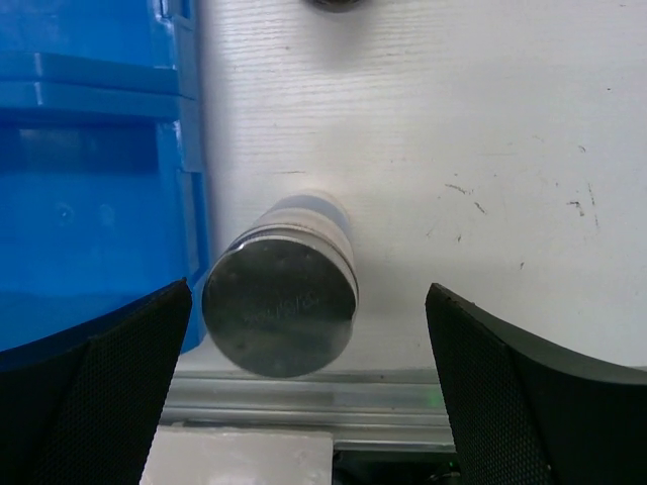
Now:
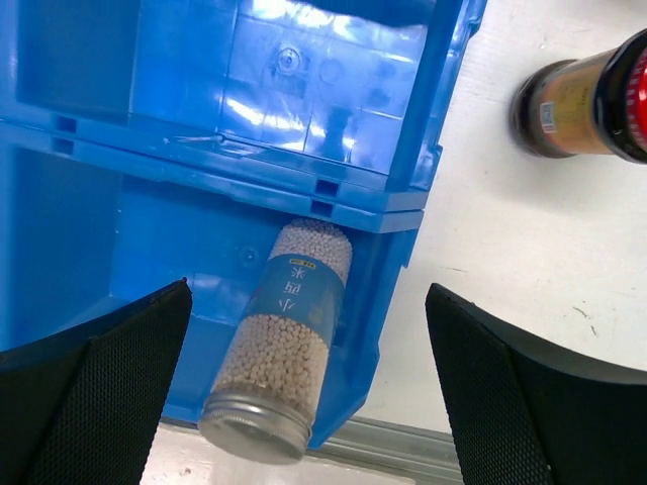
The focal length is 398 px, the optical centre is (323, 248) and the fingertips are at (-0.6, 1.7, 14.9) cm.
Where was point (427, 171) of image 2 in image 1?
[166, 44]
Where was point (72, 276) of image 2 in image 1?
out of view
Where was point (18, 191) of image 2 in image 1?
out of view
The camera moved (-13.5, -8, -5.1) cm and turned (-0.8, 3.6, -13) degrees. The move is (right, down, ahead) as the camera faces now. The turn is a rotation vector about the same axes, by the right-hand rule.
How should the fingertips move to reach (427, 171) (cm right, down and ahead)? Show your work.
Match in image 1: (166, 44)
Lens distortion: small
Without the rotation = (166, 44) rotated by (0.8, -3.6, 13) degrees = (188, -2)
Parallax in x = 188 - 427 = -239 px
Pixels from centre = 188 - 323 = -135 px
Depth = (focal length * move right - pixels from centre * move ahead) / parallax = (398 * (-13.5) - (-135) * (-5.1)) / (-239) = (-5373 - 688.5) / (-239) = -6061.5 / (-239) = 25.4 cm
Right of the camera = (x - centre x) * depth / focal length = (427 - 323) * 25.4 / 398 = 6.6 cm
Down from the camera = (y - centre y) * depth / focal length = (171 - 248) * 25.4 / 398 = -4.9 cm
From the fingertips = (right, down, depth) - fingertips = (6.6, -4.9, 25.4) - (-0.6, 1.7, 14.9) = (7.2, -6.6, 10.5) cm
If I closed now, would that point be between the fingertips? no
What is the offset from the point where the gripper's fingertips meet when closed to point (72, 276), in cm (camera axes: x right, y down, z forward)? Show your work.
Match in image 1: out of view, so can't triangulate
Depth: about 27.6 cm
Right of the camera: about -17.7 cm
Down from the camera: about 2.0 cm
From the fingertips = (right, down, depth) - fingertips = (-17.7, 2.0, 27.6) - (-0.6, 1.7, 14.9) = (-17.1, 0.3, 12.7) cm
If I closed now, would that point be between the fingertips? no
